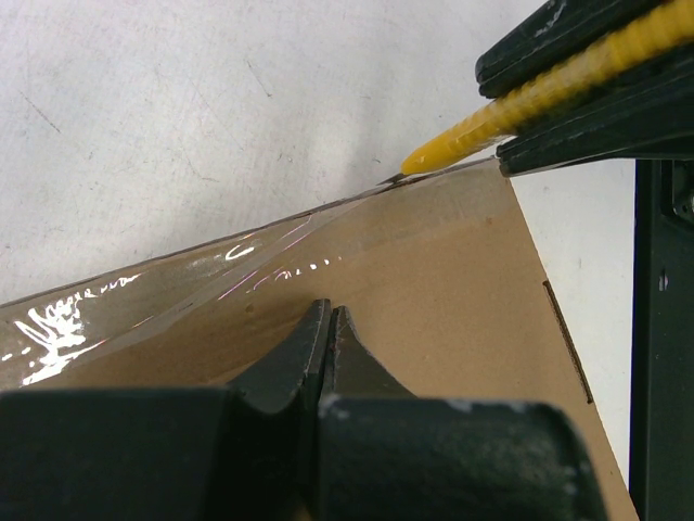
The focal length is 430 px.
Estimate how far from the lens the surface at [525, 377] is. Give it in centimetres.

approximately 25 centimetres

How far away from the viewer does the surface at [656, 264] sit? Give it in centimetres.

approximately 33 centimetres

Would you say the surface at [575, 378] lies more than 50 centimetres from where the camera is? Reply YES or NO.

NO

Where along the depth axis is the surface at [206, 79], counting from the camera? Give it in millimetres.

approximately 212 millimetres

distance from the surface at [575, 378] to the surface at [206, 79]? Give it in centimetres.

approximately 28 centimetres

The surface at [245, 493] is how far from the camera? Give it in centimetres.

approximately 4 centimetres

